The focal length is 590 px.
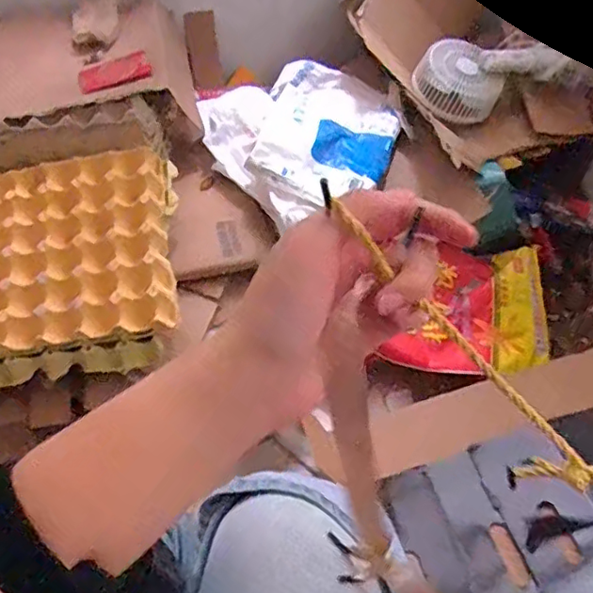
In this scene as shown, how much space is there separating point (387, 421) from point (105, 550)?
83.5cm

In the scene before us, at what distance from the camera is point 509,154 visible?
106.2 centimetres

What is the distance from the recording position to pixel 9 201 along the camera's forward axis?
0.86 m

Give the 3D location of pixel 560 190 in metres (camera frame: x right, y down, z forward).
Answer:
(0.496, -0.199, 1.100)

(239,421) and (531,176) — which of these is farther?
(531,176)

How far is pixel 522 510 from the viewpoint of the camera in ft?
2.56

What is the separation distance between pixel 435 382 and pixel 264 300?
79.9cm

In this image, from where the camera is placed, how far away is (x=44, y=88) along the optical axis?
0.95m

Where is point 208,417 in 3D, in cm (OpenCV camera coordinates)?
(-4.0, 5.4, 26.4)

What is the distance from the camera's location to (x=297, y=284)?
0.858 ft

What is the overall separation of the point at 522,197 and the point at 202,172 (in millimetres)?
574

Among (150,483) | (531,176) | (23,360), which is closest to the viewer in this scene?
(150,483)

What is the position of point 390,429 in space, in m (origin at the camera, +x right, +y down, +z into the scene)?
(0.167, 0.237, 1.043)

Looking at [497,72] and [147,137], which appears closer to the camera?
[147,137]

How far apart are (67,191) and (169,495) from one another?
699 mm

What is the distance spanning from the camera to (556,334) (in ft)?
3.82

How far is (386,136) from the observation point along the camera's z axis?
1030mm

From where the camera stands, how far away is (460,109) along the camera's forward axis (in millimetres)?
1080

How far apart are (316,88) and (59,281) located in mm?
587

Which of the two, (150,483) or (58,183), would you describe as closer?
(150,483)

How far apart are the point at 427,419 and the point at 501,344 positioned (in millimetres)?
181

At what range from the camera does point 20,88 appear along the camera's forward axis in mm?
930

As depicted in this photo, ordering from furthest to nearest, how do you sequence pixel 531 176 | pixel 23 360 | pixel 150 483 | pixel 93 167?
pixel 531 176 > pixel 93 167 > pixel 23 360 > pixel 150 483
